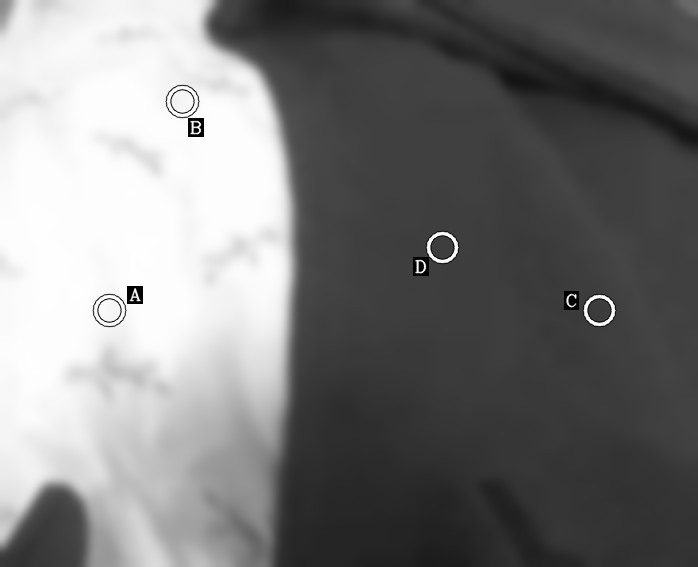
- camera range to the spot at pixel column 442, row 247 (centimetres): 17.4
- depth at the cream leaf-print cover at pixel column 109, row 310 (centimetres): 14.8
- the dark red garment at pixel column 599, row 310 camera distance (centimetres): 17.3
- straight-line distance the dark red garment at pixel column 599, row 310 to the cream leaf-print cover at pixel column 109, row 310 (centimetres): 13.3
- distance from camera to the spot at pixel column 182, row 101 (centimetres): 19.8
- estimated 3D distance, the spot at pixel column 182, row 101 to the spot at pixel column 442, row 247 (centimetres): 9.7
